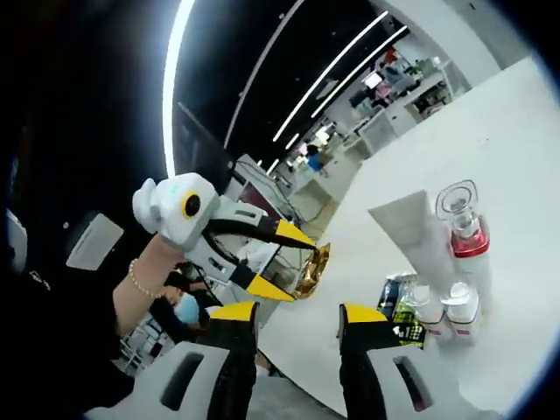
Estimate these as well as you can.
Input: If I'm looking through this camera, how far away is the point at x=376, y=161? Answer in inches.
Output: About 35.9 in
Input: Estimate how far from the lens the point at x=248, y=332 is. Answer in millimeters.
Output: About 69 mm
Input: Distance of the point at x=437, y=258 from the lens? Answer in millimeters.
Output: About 124 mm
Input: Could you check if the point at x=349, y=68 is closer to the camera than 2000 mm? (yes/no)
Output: No
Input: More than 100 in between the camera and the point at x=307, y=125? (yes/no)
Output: Yes
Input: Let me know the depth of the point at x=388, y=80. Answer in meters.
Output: About 2.839 m
